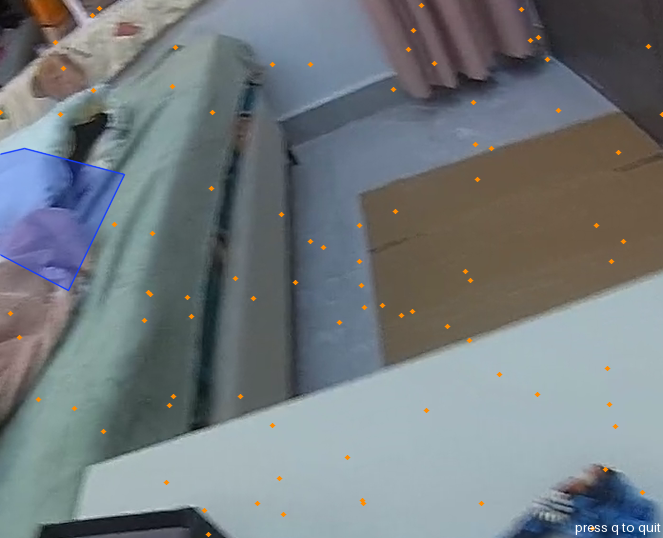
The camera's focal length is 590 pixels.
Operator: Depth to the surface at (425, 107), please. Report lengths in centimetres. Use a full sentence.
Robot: The camera is separated from the surface at (425, 107) by 169.7 cm.
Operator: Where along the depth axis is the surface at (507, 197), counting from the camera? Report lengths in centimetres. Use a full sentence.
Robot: The surface at (507, 197) sits 119.3 cm from the camera.
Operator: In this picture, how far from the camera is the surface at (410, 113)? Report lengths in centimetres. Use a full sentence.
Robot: The image puts the surface at (410, 113) at a depth of 170.0 cm.
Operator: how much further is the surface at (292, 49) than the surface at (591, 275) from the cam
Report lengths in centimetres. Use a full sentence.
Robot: With the surface at (591, 275) set to zero depth, the surface at (292, 49) sits at 73.3 cm.
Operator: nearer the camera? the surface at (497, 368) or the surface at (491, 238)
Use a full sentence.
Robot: Weighing the surface at (497, 368) against the surface at (491, 238) for camera distance, the nearer is the surface at (497, 368).
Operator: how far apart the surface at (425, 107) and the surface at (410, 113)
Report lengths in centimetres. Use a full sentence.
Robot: The surface at (425, 107) and the surface at (410, 113) are 5.1 cm apart.
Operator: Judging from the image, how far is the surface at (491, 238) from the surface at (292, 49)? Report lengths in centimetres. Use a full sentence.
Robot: The actual distance between the surface at (491, 238) and the surface at (292, 49) is close to 91.1 cm.
